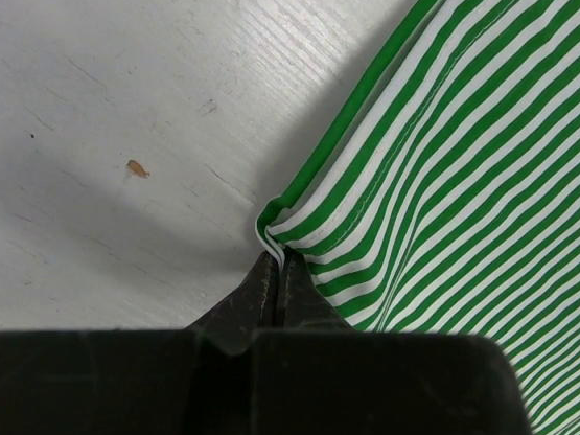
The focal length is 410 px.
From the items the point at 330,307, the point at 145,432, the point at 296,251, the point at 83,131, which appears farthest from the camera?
the point at 296,251

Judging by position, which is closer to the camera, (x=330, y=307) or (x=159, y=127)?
(x=330, y=307)

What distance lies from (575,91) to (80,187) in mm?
166

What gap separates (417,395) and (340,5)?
0.112 meters

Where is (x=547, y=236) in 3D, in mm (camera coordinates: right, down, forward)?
(107, 8, 166)

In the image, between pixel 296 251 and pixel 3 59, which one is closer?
pixel 3 59

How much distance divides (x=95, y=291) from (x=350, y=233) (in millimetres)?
90

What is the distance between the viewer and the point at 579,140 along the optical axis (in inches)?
5.81

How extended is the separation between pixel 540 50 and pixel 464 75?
26 mm

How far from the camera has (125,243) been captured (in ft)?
0.445

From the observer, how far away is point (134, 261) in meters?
0.139

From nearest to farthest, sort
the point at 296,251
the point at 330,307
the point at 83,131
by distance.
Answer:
the point at 330,307, the point at 83,131, the point at 296,251

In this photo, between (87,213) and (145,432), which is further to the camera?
(87,213)

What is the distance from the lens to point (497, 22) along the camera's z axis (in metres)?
0.122

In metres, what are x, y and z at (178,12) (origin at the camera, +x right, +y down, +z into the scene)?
(-0.030, -0.054, 0.109)

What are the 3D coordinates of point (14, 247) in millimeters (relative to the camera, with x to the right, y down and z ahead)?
(-86, 9, 129)

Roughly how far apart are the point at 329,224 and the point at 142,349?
0.342 ft

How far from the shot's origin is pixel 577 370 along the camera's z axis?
0.215 meters

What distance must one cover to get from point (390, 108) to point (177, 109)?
63 millimetres

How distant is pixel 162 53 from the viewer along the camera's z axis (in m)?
0.113

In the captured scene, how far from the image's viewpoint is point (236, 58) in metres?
0.117

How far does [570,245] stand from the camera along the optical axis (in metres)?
0.171

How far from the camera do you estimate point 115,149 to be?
0.122 m
